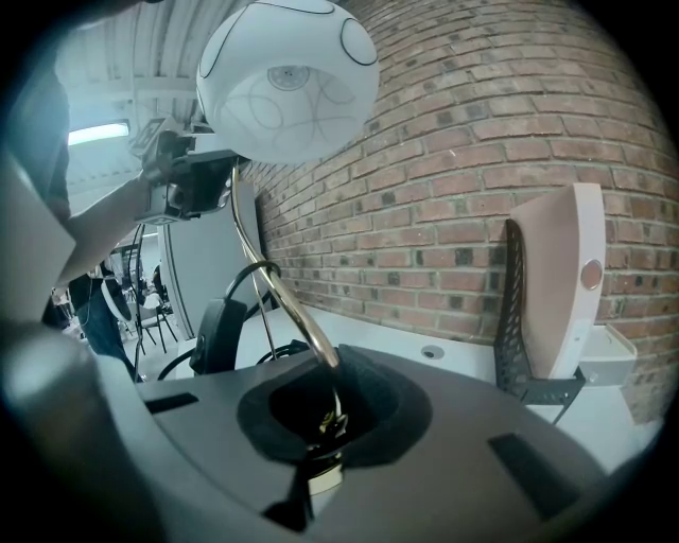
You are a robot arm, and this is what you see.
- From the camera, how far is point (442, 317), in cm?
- 37.9cm.
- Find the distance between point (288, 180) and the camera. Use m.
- 0.711m.
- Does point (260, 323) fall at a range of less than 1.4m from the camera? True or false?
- True.
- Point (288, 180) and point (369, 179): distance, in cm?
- 47.0cm.
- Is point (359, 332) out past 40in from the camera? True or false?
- False.
